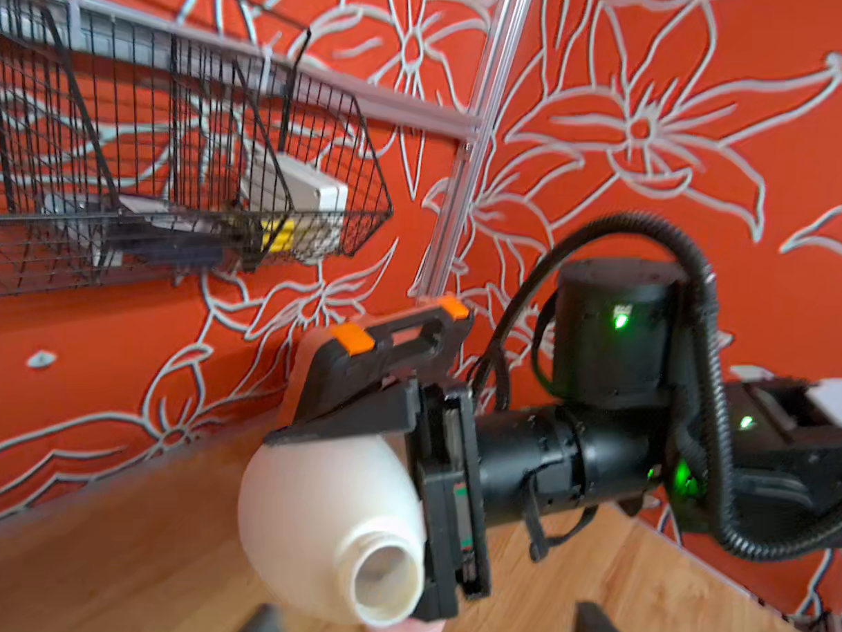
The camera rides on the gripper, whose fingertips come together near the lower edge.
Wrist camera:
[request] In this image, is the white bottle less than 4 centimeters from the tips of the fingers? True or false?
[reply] False
